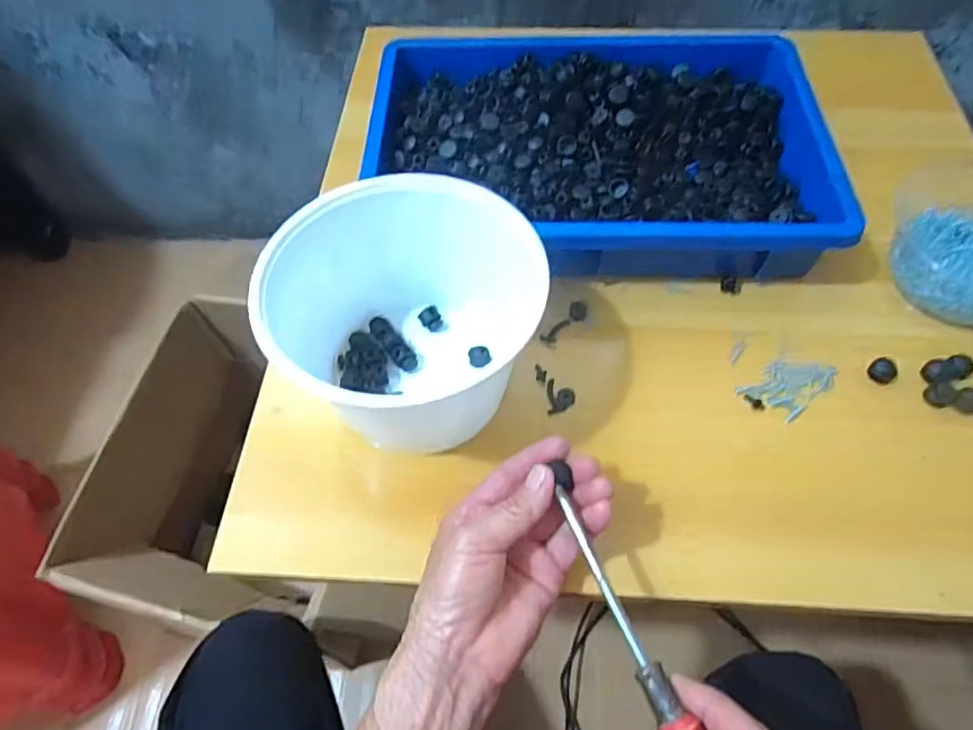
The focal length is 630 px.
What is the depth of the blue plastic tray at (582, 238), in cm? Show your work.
Edges: (362, 156), (842, 159)
True span ≈ 40.9 cm
Apparent span = √((842 - 362)² + (159 - 156)²) = 480 px
Distance from the camera = focal length · true span / apparent span = 630 · 40.9 / 480 = 53.7 cm
